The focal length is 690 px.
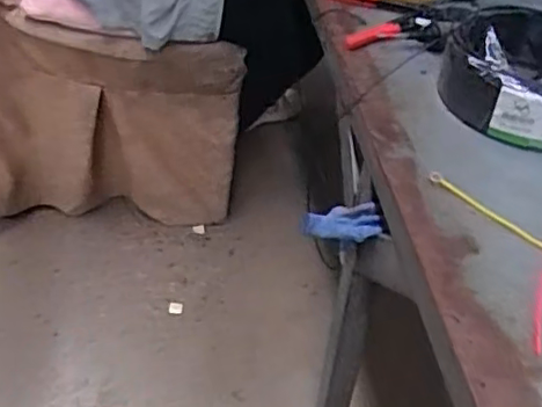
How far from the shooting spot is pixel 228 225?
4.803 feet

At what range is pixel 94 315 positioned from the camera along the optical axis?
1.274m

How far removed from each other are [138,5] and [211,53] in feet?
0.485

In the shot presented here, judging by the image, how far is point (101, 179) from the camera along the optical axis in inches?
54.33

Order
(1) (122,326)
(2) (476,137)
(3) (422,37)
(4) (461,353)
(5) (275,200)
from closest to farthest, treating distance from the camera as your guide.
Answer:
(4) (461,353) → (2) (476,137) → (3) (422,37) → (1) (122,326) → (5) (275,200)

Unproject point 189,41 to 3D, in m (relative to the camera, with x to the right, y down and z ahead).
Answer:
(-0.140, -0.277, 1.153)

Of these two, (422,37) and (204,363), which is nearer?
(422,37)

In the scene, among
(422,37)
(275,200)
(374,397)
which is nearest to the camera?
(422,37)

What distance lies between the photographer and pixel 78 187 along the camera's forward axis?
1.396m

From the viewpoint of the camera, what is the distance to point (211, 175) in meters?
1.355

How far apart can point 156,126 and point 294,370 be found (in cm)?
50.9

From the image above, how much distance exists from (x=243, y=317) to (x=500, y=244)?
0.771 metres

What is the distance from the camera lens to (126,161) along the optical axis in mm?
1343

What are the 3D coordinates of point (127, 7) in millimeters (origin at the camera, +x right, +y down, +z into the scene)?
(-243, -331, 1133)

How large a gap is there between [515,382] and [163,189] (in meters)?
0.962

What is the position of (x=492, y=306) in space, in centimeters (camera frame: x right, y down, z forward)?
(17.8, 8.3, 57.0)

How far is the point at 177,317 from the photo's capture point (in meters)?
1.292

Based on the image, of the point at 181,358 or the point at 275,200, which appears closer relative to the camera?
the point at 181,358

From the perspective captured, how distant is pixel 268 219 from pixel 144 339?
378mm

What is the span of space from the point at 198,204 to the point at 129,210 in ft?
0.491

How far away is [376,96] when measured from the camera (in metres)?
0.764

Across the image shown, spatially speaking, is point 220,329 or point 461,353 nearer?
point 461,353

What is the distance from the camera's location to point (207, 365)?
1.227 meters
